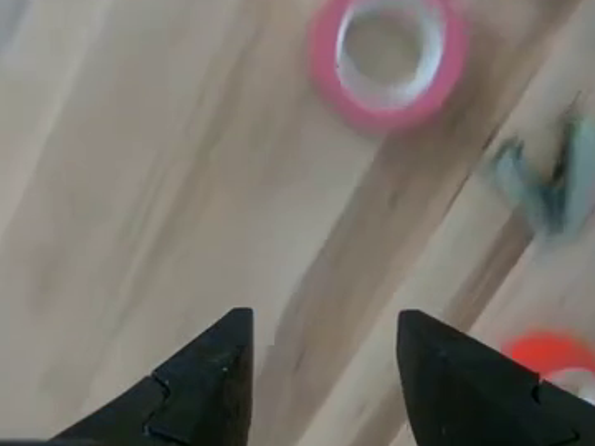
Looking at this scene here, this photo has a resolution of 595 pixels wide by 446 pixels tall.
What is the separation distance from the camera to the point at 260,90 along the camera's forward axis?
24.9 cm

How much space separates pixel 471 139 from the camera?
258 millimetres

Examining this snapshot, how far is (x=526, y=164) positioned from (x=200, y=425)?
0.24m

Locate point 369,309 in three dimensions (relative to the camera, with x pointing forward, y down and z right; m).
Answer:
(0.271, 0.044, 0.036)

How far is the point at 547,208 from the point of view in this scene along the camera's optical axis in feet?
0.82

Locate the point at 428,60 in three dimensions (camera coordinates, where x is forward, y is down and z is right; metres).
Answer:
(0.233, -0.069, 0.056)

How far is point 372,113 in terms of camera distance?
0.757 ft

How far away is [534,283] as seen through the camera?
0.27m

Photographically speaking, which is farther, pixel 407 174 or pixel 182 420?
pixel 407 174

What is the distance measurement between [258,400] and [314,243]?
0.292 ft

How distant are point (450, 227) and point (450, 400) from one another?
7.59 inches

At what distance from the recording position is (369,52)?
24.8 cm

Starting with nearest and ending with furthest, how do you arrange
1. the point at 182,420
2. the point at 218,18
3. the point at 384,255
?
the point at 182,420 → the point at 218,18 → the point at 384,255

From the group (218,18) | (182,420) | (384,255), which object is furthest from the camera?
(384,255)

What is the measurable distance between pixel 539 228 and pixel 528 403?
208 mm

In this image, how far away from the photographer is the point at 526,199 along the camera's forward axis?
244 mm

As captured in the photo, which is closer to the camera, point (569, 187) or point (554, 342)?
point (569, 187)

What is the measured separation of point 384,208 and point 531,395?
194 mm

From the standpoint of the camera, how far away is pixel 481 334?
0.28 m

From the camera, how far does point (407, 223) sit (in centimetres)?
26.4

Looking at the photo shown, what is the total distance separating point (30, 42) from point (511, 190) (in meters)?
0.23

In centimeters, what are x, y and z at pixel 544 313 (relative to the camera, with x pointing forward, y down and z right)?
(27.5, 4.6, 12.6)

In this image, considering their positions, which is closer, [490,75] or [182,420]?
[182,420]
